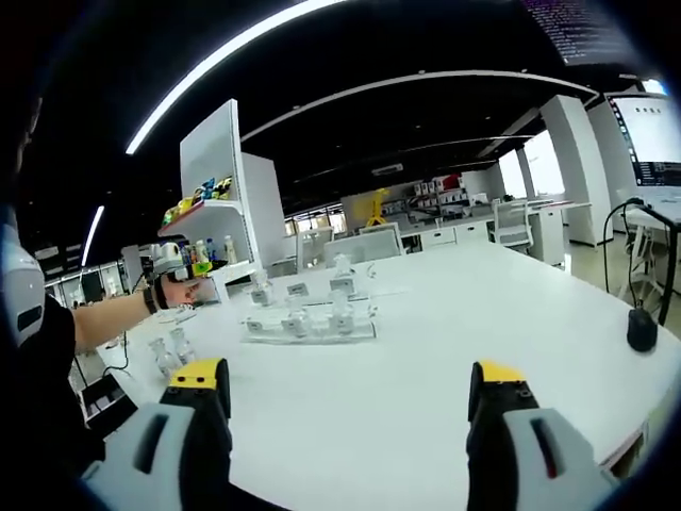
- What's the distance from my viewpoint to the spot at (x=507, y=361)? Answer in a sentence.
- The distance between the camera and the spot at (x=507, y=361) comes out to 8.9 inches.
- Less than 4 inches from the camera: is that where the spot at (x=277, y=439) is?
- No.
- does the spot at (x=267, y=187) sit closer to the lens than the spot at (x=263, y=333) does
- No.
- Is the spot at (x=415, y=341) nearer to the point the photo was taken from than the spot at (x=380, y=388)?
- No.
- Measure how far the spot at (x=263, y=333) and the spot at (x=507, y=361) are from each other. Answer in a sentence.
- The direct distance between the spot at (x=263, y=333) and the spot at (x=507, y=361) works out to 19.4 inches.
